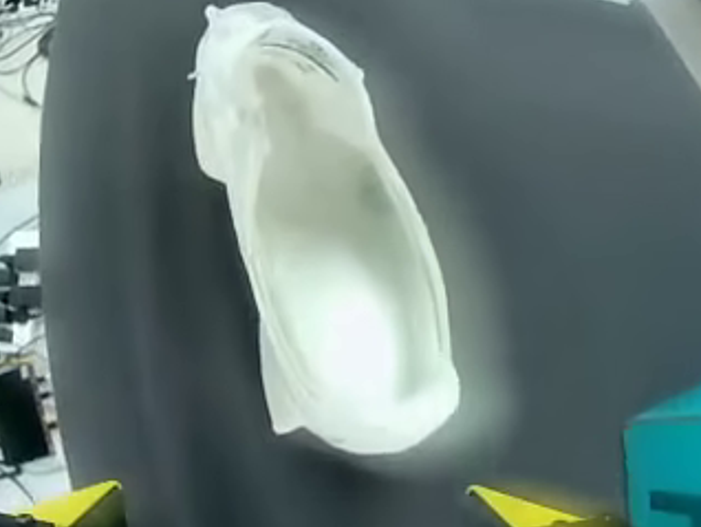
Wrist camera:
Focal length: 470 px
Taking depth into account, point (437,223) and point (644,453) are 218 mm apart.
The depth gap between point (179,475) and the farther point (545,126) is 121 mm.
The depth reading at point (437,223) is 304 mm.
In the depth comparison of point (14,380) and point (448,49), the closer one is point (448,49).
